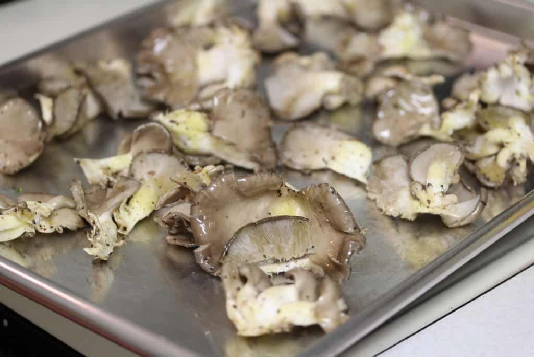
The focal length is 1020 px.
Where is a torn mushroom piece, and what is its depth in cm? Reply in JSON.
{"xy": [272, 203], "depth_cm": 50.6}
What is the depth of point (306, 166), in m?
0.58
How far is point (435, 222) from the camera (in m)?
0.54
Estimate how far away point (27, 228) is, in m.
0.52
